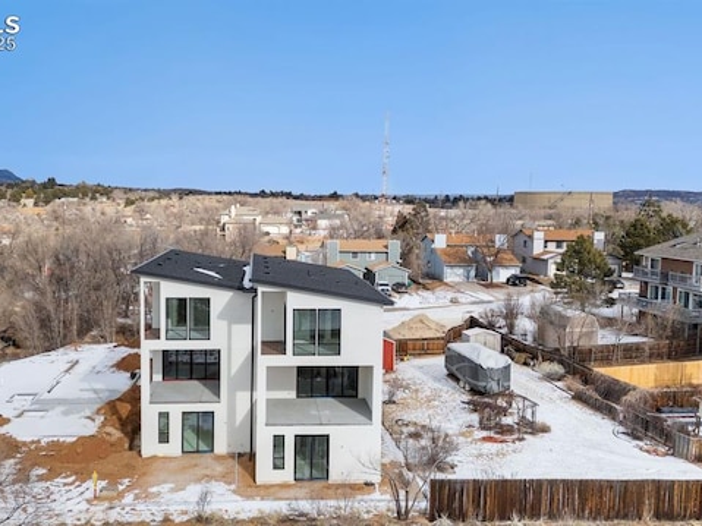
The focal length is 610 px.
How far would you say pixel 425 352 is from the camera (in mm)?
35137

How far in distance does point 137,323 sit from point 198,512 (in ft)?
97.4

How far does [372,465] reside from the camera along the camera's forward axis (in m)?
18.8

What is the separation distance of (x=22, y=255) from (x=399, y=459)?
4025 centimetres

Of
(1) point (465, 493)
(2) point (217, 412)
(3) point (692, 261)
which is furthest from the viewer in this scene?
(3) point (692, 261)

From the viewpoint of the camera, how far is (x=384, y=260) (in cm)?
6099

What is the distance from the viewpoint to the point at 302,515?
1621 centimetres

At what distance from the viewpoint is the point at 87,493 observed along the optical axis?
17.1 m

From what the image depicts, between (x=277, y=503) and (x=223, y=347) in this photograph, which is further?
(x=223, y=347)

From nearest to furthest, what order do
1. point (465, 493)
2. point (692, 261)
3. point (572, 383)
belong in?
point (465, 493) → point (572, 383) → point (692, 261)

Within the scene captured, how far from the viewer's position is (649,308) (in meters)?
39.2

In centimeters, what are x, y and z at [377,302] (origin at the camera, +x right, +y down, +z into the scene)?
(81, 124, 1929)

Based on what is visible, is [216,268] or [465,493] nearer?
[465,493]

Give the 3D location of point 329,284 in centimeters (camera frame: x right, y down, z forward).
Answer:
(-76, 75, 2077)

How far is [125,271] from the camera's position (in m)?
46.1

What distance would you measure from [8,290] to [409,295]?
3294cm

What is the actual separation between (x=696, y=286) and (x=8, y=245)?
6247 centimetres

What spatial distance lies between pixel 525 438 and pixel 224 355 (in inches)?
439

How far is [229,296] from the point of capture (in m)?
20.2

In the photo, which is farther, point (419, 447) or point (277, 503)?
point (419, 447)

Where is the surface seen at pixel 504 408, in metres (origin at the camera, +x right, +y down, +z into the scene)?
(5.94, 5.64, 24.33)

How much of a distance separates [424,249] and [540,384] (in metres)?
38.8

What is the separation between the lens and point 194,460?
63.9ft
